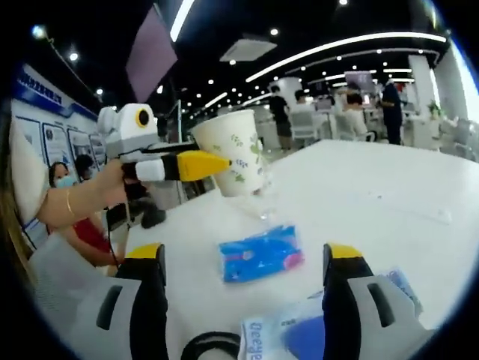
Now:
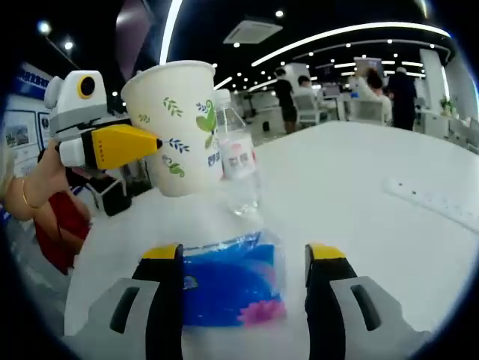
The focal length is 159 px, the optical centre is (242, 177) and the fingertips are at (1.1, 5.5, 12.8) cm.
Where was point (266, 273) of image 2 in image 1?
[291, 241]
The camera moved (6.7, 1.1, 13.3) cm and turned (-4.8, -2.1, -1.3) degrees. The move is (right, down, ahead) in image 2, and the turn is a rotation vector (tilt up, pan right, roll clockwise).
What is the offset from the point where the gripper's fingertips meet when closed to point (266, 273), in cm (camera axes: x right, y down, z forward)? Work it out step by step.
Same point in image 1: (291, 241)
Lens distortion: noticeable, but triangulation still works here
Without the rotation = (291, 241) rotated by (4.8, 2.1, 1.3) degrees = (295, 228)
Parallax in y = 228 - 273 = -45 px
Pixels from centre = 228 - 177 = 51 px
Depth = (focal length × move down - pixels from centre × move ahead) / parallax = (159 × 1.1 - 51 × 13.3) / (-45) = (174.9 - 678.3) / (-45) = -503.4 / (-45) = 11.2 cm
Right of the camera ≈ 1.9 cm
Down from the camera ≈ 7.9 cm
From the fingertips = (right, down, depth) - fingertips = (1.9, 7.9, 11.2) - (1.1, 5.5, 12.8) = (0.8, 2.4, -1.6) cm
Between the fingers? no
